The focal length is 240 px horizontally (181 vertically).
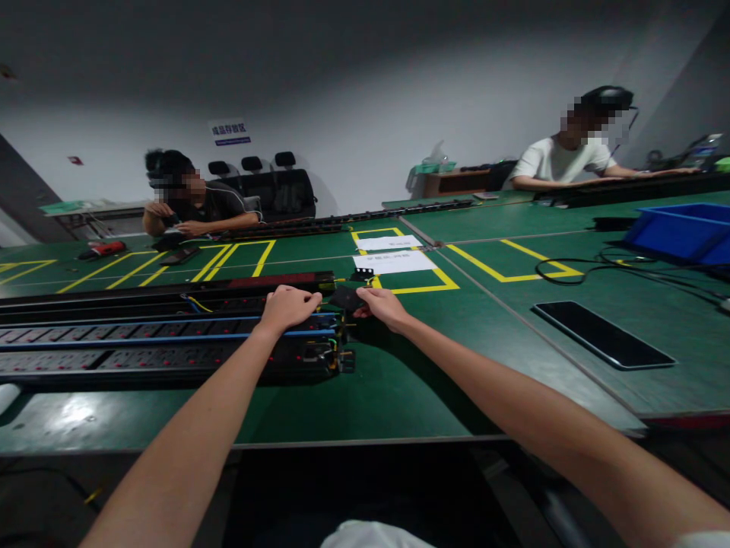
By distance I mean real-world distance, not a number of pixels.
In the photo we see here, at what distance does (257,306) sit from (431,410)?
37.7 centimetres

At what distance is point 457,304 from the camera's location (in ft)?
1.751

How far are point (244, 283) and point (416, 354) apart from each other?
1.344ft

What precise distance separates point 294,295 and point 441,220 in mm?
899

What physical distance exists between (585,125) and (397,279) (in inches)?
64.38

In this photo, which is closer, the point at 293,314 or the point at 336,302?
the point at 293,314

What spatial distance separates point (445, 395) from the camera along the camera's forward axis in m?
0.345

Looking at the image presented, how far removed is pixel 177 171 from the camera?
98.4 centimetres

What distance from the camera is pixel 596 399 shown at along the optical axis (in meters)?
0.358

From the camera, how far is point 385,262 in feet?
2.358

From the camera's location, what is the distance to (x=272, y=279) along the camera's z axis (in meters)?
0.543

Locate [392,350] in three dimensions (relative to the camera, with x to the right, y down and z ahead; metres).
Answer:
(0.045, 0.172, 0.420)

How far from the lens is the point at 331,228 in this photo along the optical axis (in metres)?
0.990

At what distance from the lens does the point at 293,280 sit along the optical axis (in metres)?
0.546

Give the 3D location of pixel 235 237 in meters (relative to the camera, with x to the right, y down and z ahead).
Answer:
(-0.568, -0.214, 0.965)

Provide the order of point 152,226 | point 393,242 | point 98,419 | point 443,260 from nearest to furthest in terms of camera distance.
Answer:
1. point 98,419
2. point 443,260
3. point 393,242
4. point 152,226

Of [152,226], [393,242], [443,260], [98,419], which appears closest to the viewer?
[98,419]

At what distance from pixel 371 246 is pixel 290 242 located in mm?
323

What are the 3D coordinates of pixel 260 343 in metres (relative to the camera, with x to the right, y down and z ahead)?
(-0.152, 0.134, 0.323)

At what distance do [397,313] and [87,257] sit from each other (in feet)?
4.319

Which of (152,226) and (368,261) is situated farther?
(152,226)

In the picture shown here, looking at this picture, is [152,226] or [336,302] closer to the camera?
[336,302]

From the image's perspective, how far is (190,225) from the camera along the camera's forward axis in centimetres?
97.2
